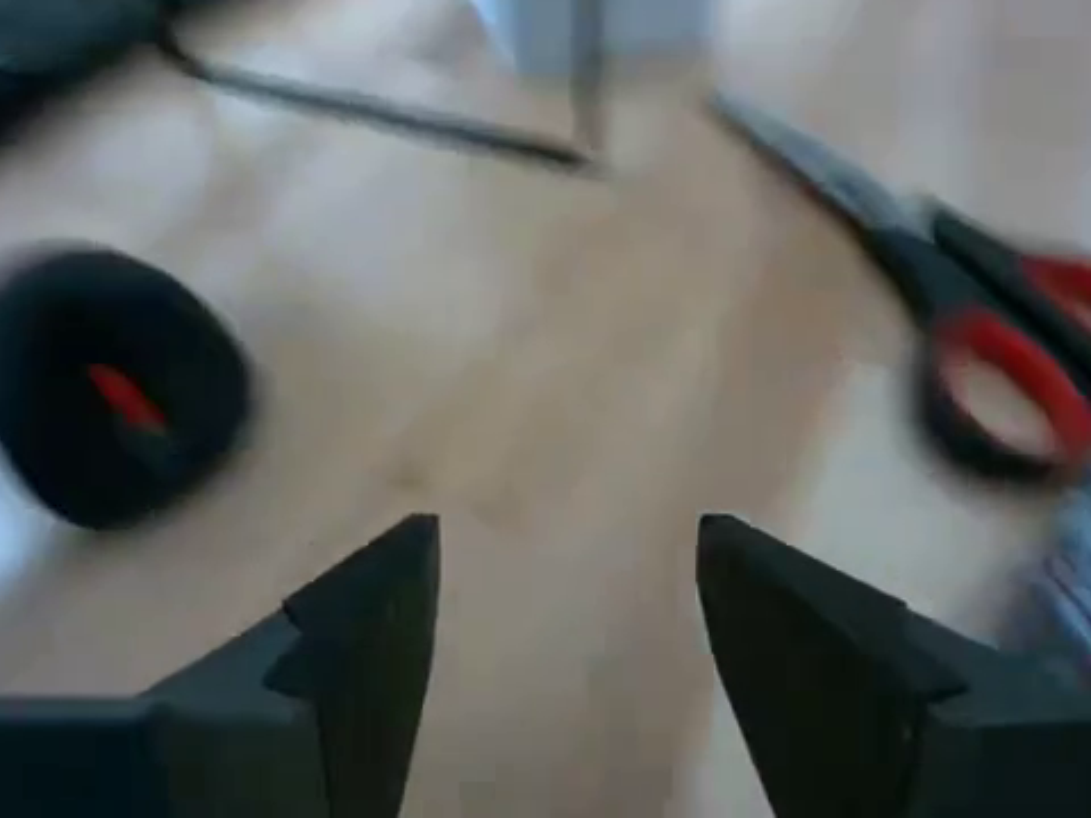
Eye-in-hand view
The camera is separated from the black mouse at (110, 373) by 0.18 metres.
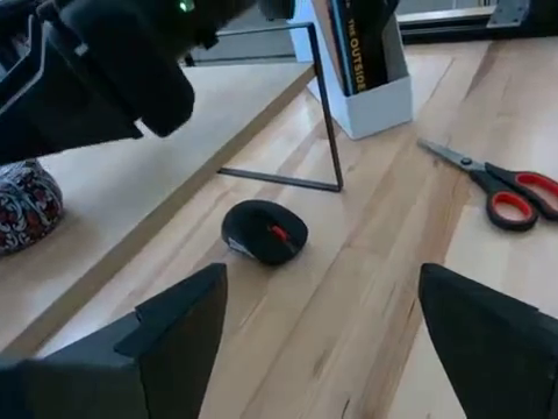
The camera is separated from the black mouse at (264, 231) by 0.37 metres.
